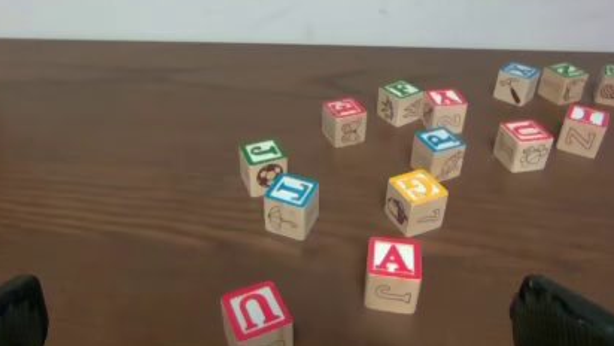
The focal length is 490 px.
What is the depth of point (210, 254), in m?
0.326
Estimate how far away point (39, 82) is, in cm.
55.1
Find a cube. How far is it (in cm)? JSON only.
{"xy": [394, 273], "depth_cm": 27.0}
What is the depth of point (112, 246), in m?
0.333
